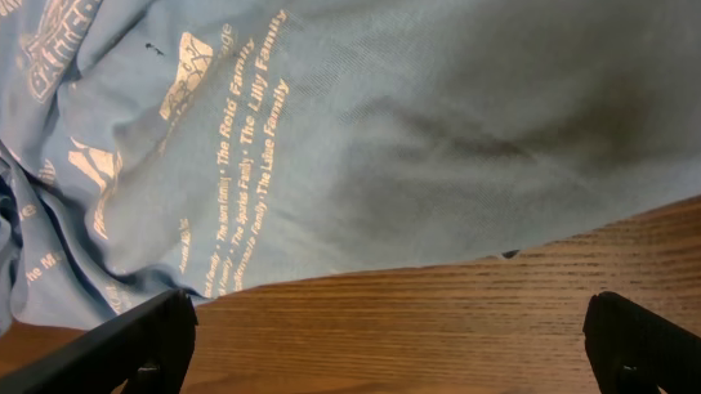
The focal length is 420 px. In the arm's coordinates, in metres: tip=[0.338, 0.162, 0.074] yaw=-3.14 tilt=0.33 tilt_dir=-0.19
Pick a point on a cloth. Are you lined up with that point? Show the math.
Cloth: pixel (294, 104)
Spot straight below the gripper: (446, 195)
Offset right in the picture ≈ -0.057 m
Offset up in the picture ≈ 0.030 m
Picture right, in the arm's axes = (cos(yaw), sin(yaw)) = (cos(-3.14), sin(-3.14)) = (-1.000, -0.002)
Picture up, in the arm's axes = (-sin(yaw), cos(yaw)) = (0.002, -1.000)
Move = offset right × picture right + offset up × picture up = -0.057 × (-1.000, -0.002) + 0.030 × (0.002, -1.000) = (0.057, -0.030) m
Goal = tip + move = (0.338, 0.162) + (0.057, -0.030) = (0.395, 0.132) m
Length of the move = √(0.057² + (-0.030)²) = 0.064 m
Lined up (within 0.02 m)? 0.064 ≥ 0.02, so no
